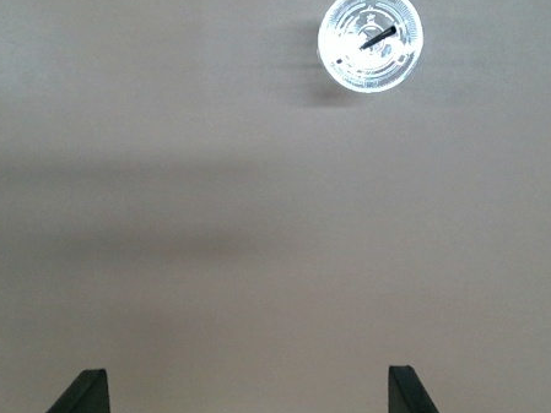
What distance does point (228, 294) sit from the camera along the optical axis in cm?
66.3

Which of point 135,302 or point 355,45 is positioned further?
point 135,302

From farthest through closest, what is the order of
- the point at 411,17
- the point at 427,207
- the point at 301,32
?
the point at 427,207
the point at 301,32
the point at 411,17

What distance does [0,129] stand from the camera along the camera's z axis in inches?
24.36

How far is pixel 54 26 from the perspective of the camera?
58.6 centimetres

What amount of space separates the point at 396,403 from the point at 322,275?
513 millimetres

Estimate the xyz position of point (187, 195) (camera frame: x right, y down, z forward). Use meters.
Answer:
(-0.117, -0.015, 0.631)

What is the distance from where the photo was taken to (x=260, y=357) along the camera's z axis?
2.245 ft

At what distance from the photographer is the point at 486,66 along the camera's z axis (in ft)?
1.895

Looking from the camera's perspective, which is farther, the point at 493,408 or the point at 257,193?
the point at 493,408

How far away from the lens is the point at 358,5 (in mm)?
444

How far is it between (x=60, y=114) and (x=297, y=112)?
305 millimetres

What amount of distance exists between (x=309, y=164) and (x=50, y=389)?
511 millimetres

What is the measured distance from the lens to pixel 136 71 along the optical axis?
0.595 metres

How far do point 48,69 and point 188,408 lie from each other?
1.686ft

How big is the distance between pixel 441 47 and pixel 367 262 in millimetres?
291

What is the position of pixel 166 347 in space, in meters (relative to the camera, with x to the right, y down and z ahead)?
(-0.157, 0.204, 0.686)

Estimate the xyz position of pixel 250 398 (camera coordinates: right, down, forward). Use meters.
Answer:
(-0.036, 0.285, 0.702)

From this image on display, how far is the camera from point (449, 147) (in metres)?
0.603

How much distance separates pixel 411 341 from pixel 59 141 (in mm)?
551

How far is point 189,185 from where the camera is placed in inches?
24.71

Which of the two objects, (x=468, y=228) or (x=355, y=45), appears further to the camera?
(x=468, y=228)

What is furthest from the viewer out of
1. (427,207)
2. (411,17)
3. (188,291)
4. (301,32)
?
(188,291)
